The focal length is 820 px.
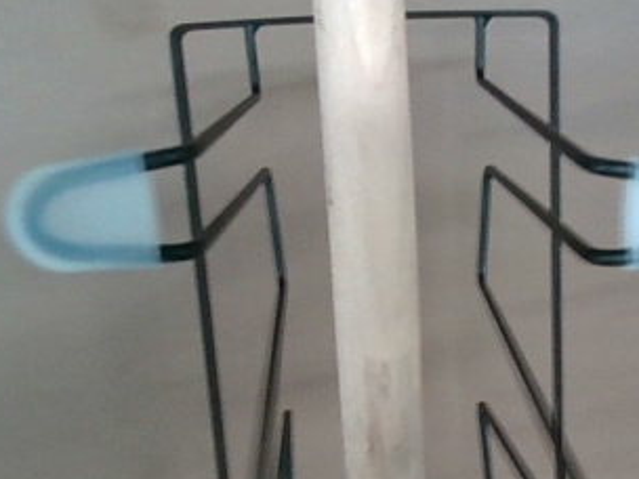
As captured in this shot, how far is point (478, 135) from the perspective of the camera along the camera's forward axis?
39.4 centimetres

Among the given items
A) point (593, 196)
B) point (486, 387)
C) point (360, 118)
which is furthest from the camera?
point (486, 387)

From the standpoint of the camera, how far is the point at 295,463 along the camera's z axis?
0.44m

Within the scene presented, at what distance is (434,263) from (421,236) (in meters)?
0.02

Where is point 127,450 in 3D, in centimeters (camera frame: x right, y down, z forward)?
(-10.1, 11.3, 45.1)

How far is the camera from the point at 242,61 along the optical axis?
15.71 inches

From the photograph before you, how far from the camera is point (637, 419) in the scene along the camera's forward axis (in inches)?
16.45

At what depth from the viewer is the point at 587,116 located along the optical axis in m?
0.39

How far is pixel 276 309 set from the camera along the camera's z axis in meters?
0.42

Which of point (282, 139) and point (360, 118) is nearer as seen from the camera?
point (360, 118)

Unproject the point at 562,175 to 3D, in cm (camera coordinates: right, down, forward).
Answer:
(12.1, -3.2, 39.3)

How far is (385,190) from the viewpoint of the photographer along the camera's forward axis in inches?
4.76

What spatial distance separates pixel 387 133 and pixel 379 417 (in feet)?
0.14

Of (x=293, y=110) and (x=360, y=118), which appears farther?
(x=293, y=110)

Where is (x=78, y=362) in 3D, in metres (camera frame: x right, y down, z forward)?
(-0.122, 0.064, 0.443)

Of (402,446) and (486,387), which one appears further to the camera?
(486,387)

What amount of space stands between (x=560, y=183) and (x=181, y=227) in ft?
0.62

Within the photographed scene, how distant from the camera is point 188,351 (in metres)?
0.43

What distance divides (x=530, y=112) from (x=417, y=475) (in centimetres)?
29.0

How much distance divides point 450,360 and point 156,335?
0.15 m

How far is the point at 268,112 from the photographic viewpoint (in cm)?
40.3

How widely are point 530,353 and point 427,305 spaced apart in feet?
0.20

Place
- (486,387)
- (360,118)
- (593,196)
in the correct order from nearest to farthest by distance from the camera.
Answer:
(360,118)
(593,196)
(486,387)
